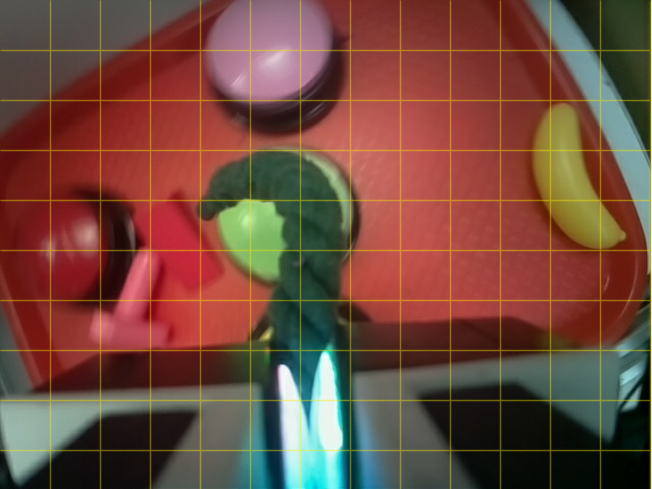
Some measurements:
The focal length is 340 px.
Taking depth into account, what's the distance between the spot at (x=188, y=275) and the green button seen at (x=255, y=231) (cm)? Estimated: 6.4 centimetres.
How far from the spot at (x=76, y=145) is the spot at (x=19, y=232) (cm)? Approximately 7.2 centimetres.
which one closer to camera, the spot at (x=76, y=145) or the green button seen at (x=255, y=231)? The green button seen at (x=255, y=231), by the look of it.
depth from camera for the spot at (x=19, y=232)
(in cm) Close to 20.8 centimetres.
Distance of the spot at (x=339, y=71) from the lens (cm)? The spot at (x=339, y=71) sits about 21.0 centimetres away.
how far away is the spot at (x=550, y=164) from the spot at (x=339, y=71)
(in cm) Around 13.7 centimetres, point to point.
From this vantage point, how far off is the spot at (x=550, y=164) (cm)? That's 18.1 centimetres.
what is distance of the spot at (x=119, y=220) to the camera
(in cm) The spot at (x=119, y=220) sits about 21.5 centimetres away.
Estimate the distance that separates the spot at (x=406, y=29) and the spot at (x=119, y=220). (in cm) It's about 22.3 centimetres.
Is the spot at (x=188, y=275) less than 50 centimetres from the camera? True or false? true
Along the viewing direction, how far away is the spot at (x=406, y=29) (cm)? Around 20.7 centimetres.
